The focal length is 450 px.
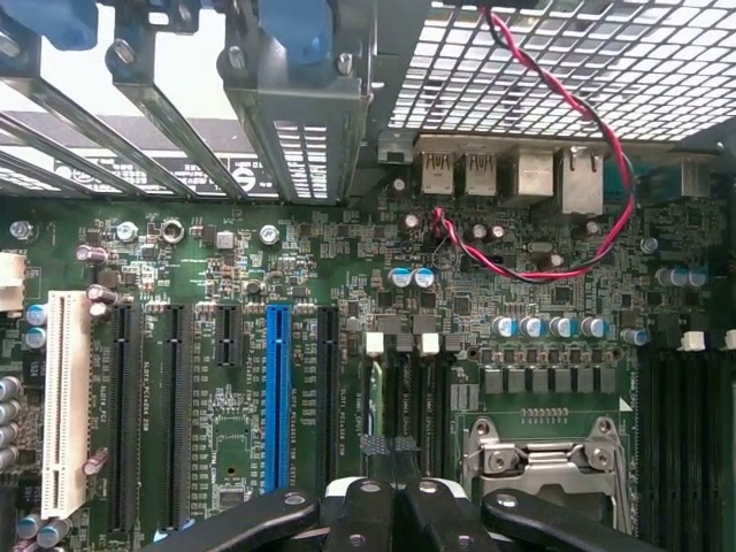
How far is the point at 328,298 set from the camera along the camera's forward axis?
19.3 centimetres

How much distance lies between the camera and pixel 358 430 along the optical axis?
192 millimetres

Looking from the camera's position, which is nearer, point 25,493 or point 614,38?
point 614,38

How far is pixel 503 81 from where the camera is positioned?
0.122 meters

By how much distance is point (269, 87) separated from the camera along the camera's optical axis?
85mm

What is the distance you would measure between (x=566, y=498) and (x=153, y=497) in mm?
176

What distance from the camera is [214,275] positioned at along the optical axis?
190 mm

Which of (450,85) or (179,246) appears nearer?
(450,85)

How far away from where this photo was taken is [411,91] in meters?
0.130

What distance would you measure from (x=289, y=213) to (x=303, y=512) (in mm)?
132

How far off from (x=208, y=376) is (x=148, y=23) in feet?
0.457

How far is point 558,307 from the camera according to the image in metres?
0.201

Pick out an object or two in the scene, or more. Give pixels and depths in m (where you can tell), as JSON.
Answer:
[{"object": "CPU socket", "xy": [541, 460], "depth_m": 0.193}, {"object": "ram", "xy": [373, 397], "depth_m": 0.188}, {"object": "red-and-black twisted wire", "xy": [622, 166]}]

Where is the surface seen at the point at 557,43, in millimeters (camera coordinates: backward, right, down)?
(-103, 44, -55)

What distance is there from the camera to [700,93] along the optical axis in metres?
0.128

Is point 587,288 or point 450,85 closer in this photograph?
point 450,85

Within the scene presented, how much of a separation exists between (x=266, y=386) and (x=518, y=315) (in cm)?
11.2

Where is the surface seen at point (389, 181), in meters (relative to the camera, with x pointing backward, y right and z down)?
(-0.192, 0.009, -0.042)
